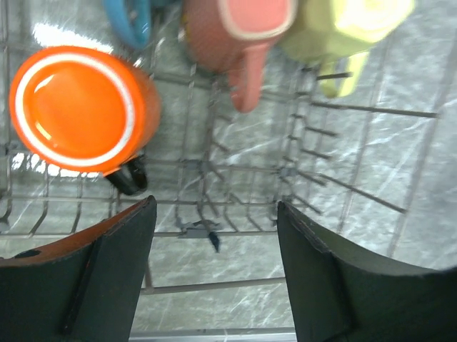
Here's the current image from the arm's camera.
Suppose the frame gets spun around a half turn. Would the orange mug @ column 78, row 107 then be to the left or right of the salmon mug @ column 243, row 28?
right

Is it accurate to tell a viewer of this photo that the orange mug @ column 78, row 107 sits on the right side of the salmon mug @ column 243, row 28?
no

